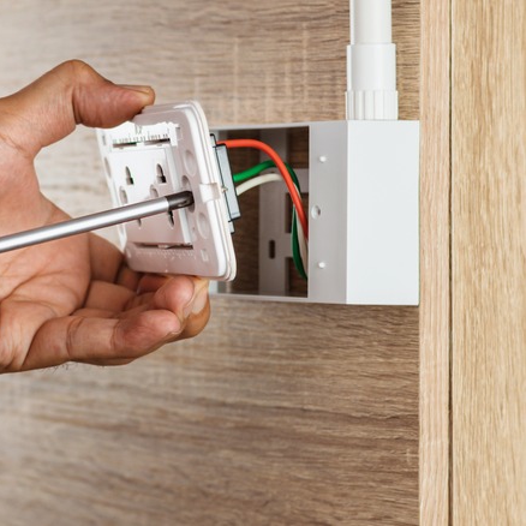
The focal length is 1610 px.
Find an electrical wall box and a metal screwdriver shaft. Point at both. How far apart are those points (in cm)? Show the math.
Electrical wall box: pixel (336, 214), depth ~ 69.6 cm
Metal screwdriver shaft: pixel (75, 226), depth ~ 69.3 cm
Offset across the image ~ 11.4 cm
Depth offset = 69.6 - 69.3 = 0.3 cm
Total distance = sqrt(offset across the image**2 + depth offset**2) = sqrt(11.4**2 + 0.3**2) = 11.4 cm
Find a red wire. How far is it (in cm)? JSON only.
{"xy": [281, 172], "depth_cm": 72.5}
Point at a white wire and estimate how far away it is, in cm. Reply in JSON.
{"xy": [298, 223], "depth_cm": 73.3}
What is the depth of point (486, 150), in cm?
69.9
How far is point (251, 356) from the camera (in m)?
0.77
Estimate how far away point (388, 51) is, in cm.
69.2
